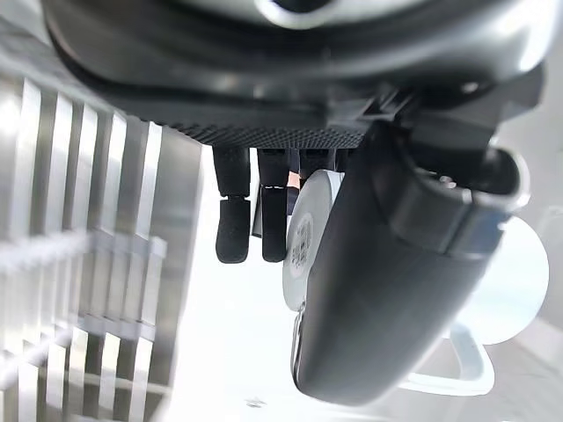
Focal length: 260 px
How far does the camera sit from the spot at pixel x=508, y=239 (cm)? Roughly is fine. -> Somewhere near 12 centimetres.
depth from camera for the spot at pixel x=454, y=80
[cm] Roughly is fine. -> It's about 4 centimetres away.
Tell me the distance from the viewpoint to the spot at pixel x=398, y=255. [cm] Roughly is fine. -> The camera is 5 centimetres from the spot at pixel x=398, y=255.
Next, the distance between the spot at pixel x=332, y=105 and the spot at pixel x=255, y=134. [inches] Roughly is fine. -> Straight line: 1 inch.
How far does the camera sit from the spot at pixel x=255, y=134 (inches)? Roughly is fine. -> The camera is 3 inches from the spot at pixel x=255, y=134.
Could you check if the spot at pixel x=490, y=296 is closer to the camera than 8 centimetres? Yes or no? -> no
